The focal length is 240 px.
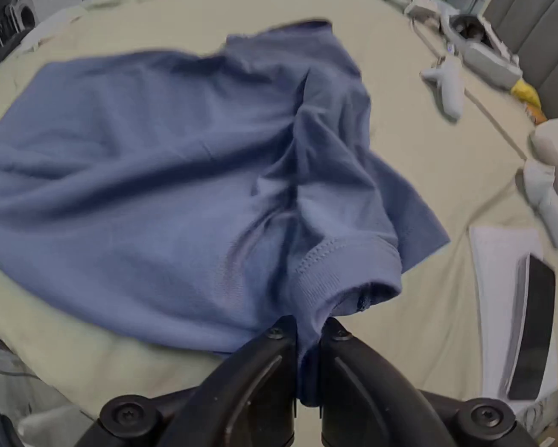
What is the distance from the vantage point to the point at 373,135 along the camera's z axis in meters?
0.219

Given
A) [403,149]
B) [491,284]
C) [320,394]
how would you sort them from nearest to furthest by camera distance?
[320,394] → [491,284] → [403,149]

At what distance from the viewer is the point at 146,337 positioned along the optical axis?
12.9 centimetres

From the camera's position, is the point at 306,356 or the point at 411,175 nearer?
the point at 306,356

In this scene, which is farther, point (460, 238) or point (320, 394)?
point (460, 238)

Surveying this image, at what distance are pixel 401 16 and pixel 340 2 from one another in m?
0.170

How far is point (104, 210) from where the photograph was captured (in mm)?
161

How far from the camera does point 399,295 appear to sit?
0.158 metres

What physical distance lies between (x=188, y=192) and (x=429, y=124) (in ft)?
0.889

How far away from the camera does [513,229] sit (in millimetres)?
184

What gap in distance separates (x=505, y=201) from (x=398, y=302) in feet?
0.659

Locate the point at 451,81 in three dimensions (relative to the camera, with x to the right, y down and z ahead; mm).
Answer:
(231, -196, 236)

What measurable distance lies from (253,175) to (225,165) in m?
0.023

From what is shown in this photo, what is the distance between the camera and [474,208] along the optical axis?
0.191 meters

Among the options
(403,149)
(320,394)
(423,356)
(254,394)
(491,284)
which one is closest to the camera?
(254,394)

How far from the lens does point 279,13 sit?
335 mm

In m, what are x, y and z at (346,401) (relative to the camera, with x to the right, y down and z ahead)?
(0.020, 0.059, 0.063)

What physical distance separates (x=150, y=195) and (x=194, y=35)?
295 millimetres

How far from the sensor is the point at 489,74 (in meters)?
0.292

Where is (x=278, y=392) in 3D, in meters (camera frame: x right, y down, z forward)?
(-0.002, 0.059, 0.072)

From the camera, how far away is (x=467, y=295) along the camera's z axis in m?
0.157

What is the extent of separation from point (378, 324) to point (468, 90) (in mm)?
413

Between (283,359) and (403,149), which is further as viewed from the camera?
(403,149)
